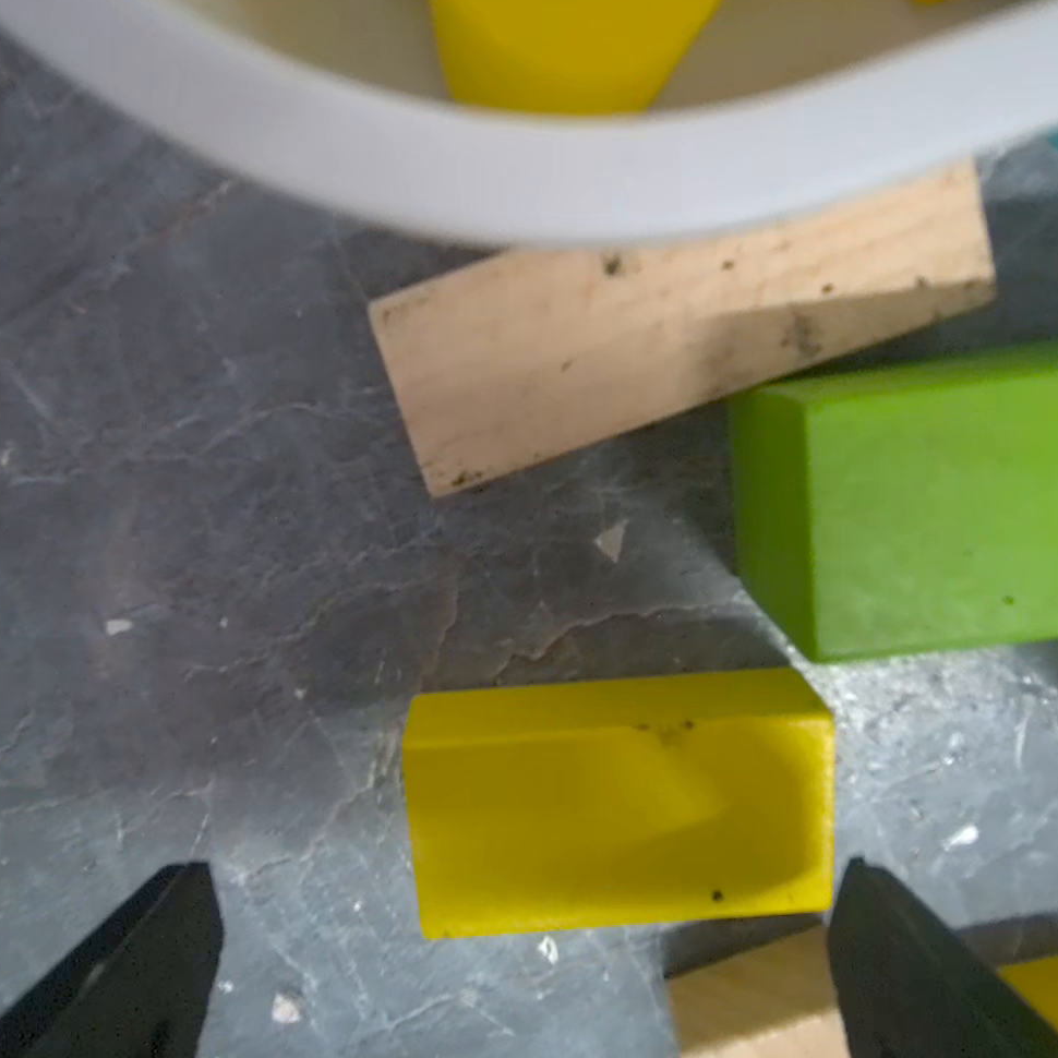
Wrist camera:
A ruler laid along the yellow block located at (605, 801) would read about 5.7 centimeters.
